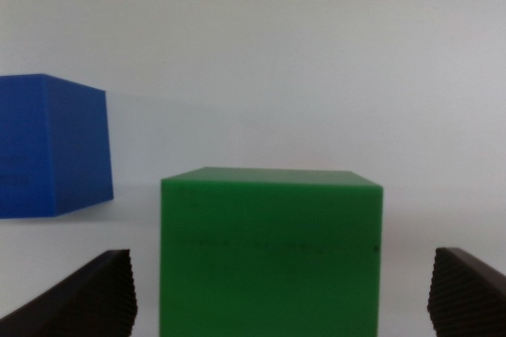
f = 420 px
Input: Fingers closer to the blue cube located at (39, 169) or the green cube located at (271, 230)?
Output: Looks like the green cube.
